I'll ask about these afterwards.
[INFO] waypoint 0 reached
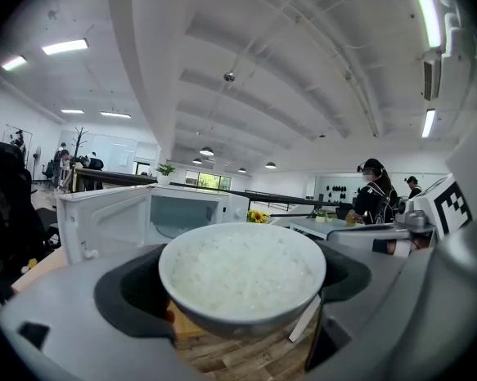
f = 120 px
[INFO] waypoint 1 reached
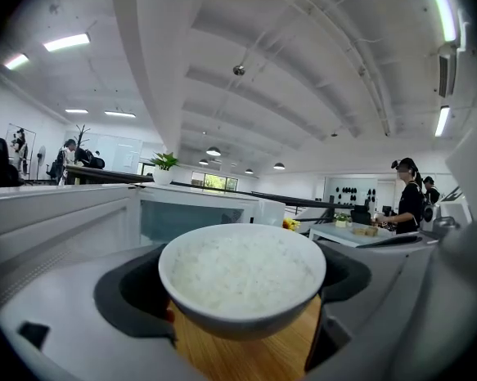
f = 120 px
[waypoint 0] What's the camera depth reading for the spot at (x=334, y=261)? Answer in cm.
6

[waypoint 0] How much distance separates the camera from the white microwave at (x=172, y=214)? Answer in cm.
68

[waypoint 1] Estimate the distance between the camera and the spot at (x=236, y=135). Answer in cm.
490

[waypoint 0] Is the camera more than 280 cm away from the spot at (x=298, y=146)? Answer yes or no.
Yes.

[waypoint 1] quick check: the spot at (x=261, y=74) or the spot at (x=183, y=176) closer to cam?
spot at (x=261, y=74)

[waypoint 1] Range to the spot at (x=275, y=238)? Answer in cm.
10

